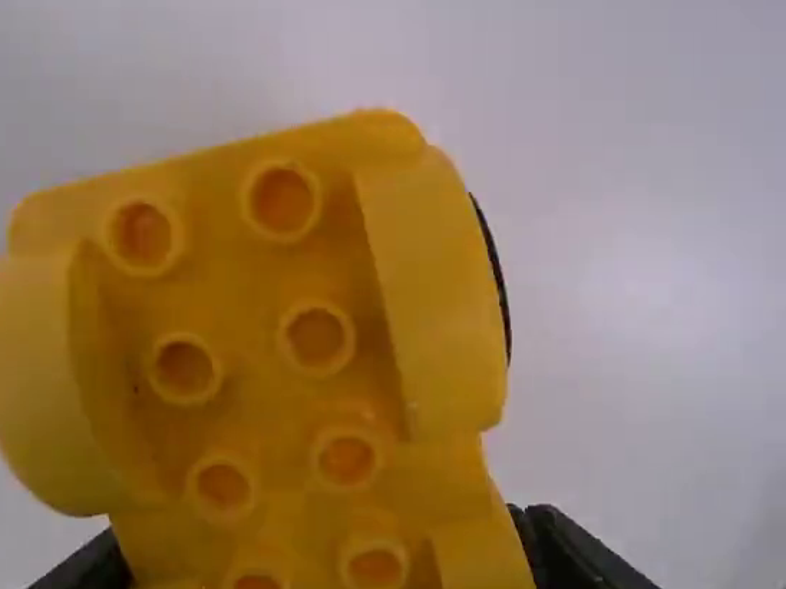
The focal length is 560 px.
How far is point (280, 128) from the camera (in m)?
0.133
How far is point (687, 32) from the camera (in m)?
0.146
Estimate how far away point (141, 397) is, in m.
0.067
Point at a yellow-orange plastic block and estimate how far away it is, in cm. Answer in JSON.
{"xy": [243, 351], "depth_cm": 6.6}
